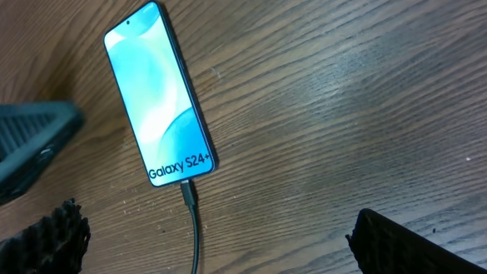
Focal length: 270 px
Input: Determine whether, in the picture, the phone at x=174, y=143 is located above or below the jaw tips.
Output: Above.
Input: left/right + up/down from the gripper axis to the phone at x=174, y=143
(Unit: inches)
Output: Left 1.8 in; down 1.8 in.
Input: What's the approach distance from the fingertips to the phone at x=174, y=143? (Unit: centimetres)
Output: About 13.8 cm.
